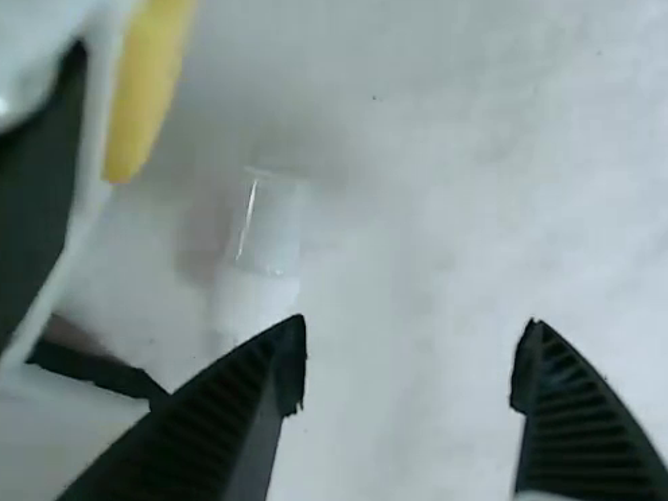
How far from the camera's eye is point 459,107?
170 mm

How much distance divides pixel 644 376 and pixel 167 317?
14.2 cm

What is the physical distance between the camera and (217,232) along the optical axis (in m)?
0.175

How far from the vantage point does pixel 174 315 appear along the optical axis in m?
0.180

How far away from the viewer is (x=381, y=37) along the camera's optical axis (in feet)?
0.544

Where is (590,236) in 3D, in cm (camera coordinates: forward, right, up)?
(17.6, 7.4, 0.4)

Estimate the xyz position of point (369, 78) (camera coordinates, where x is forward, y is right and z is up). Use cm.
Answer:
(16.7, 1.0, 4.7)

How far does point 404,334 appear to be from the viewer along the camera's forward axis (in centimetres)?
18.0

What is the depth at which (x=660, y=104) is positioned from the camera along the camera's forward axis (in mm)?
170

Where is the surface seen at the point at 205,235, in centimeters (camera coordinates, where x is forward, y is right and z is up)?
(17.6, -3.7, 0.4)

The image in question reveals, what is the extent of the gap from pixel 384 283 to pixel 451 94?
0.186 ft

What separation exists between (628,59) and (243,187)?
4.45 inches

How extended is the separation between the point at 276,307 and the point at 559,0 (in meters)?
0.116

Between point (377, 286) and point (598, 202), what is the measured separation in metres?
0.068

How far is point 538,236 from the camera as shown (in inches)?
6.93

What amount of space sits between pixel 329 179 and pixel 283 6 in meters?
0.048

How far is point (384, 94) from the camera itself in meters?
0.168

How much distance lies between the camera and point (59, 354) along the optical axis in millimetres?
179
